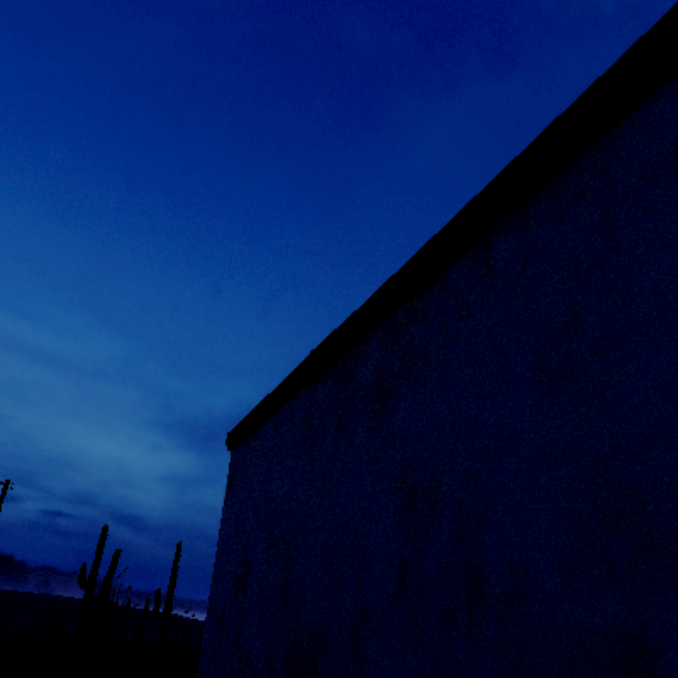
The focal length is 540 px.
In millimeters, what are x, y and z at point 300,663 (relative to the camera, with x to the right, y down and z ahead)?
(-300, 2509, 4133)

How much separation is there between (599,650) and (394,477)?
1724 millimetres

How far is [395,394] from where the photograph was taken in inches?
156

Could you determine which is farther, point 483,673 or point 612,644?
point 483,673

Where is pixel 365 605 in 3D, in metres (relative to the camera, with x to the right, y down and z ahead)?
(0.17, 1.76, 3.56)

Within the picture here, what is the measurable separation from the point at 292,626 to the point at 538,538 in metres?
2.78

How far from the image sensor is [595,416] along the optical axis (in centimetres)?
239

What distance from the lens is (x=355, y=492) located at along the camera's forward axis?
4.10 m

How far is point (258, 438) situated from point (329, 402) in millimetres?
2064

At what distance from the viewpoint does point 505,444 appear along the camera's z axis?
9.25 ft

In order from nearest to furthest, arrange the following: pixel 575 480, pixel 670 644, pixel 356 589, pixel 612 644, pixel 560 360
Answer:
pixel 670 644
pixel 612 644
pixel 575 480
pixel 560 360
pixel 356 589

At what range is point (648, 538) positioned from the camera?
2037 mm

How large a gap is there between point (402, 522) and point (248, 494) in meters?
3.47

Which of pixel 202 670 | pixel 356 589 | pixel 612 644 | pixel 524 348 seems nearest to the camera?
pixel 612 644

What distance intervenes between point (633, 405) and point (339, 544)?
100 inches

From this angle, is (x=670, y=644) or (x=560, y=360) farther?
(x=560, y=360)

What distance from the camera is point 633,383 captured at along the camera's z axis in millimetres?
2271

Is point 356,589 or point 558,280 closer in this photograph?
point 558,280

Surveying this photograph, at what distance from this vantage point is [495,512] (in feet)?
9.02

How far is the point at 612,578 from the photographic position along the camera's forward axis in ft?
6.93

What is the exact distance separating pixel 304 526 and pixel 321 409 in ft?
3.50

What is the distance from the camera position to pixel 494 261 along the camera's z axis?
3.34 metres

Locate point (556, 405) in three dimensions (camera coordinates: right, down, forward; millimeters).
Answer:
(1008, 317, 2593)
